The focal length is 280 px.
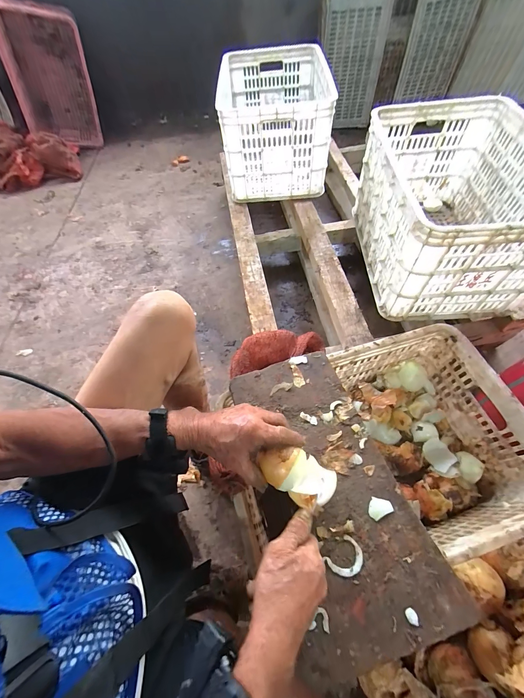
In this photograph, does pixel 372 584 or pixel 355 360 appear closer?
pixel 372 584

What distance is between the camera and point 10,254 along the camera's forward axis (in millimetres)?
1167

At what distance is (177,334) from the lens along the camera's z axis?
424 millimetres

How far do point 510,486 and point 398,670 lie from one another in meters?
0.373

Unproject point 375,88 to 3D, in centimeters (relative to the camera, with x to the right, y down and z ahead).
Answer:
(60.4, -138.0, 147.1)

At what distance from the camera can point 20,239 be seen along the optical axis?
3.963ft

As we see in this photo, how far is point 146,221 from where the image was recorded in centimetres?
126.0

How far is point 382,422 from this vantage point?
65.7cm

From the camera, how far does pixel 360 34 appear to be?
1362 millimetres

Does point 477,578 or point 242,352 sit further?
point 242,352

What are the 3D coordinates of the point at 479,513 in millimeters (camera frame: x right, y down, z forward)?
(407, 309, 520)

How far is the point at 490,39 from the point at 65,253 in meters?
2.270

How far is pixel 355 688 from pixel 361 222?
1118 millimetres

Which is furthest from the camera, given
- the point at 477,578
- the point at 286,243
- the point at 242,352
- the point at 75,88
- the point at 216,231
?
the point at 75,88

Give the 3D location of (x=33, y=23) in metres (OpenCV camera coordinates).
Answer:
(-0.987, -1.405, 1.197)

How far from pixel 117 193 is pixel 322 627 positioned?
1.697 m

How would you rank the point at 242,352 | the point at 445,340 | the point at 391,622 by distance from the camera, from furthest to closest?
the point at 242,352 > the point at 445,340 > the point at 391,622

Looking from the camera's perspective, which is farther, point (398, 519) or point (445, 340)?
point (445, 340)

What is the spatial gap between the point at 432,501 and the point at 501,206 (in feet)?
2.508

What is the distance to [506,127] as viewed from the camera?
0.709 metres

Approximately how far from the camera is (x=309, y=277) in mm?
1007

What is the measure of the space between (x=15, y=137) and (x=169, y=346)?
1686 millimetres

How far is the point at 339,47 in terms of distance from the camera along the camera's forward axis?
140.2cm
